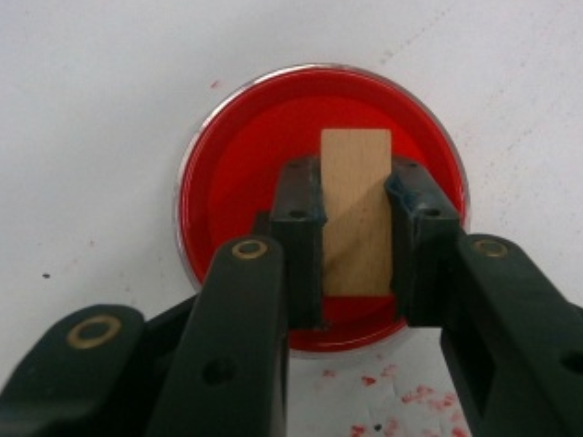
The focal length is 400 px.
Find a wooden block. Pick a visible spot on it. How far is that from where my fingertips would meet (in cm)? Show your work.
Where the fingertips would meet: at (346, 198), depth ≈ 10.8 cm
Wooden block: at (353, 148), depth ≈ 9.5 cm
Ahead = object depth - fingertip depth = 9.5 - 10.8 = -1.3 cm
Right of the fingertips ≈ 0.1 cm
Down from the fingertips ≈ -1.1 cm
Distance = √(ahead² + right² + down²) = √((-1.3)² + 0.1² + (-1.1)²) = 1.7 cm
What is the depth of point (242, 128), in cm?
10.9
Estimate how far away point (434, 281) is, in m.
0.083
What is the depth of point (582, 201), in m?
0.123
